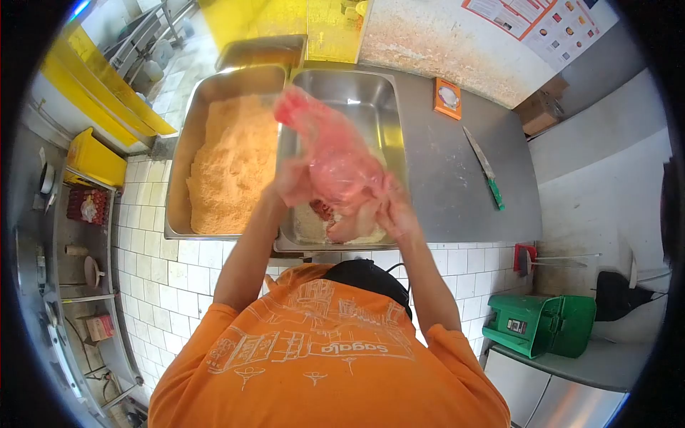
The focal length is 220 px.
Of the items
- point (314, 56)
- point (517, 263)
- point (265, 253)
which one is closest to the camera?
point (265, 253)

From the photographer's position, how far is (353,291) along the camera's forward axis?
383 mm

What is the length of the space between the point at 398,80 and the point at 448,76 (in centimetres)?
22.7

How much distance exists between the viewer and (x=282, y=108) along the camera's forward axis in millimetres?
321

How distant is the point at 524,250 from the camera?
1.433 m

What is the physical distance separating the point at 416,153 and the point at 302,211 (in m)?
0.416

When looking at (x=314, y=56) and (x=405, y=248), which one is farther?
(x=314, y=56)

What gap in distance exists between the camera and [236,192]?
0.550 metres

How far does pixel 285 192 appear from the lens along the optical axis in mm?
363

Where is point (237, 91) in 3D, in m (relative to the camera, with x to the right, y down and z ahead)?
(-0.363, -0.417, 0.595)

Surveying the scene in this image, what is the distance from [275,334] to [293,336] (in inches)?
0.96

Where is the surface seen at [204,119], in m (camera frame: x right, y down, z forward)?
(-0.457, -0.310, 0.560)

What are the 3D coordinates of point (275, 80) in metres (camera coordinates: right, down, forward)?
(-0.229, -0.443, 0.603)

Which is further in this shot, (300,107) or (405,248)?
(405,248)

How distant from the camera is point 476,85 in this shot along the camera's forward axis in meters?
0.728

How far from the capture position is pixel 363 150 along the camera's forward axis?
1.095ft

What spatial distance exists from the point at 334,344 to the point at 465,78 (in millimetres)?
1037

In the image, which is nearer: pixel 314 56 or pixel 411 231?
pixel 411 231

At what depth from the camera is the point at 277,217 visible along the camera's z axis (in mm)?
375

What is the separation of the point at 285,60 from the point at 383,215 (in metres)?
0.688

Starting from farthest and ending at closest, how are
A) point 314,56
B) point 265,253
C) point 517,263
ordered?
1. point 517,263
2. point 314,56
3. point 265,253

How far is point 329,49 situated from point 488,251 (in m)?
1.756

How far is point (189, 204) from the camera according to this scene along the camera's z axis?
0.500 metres
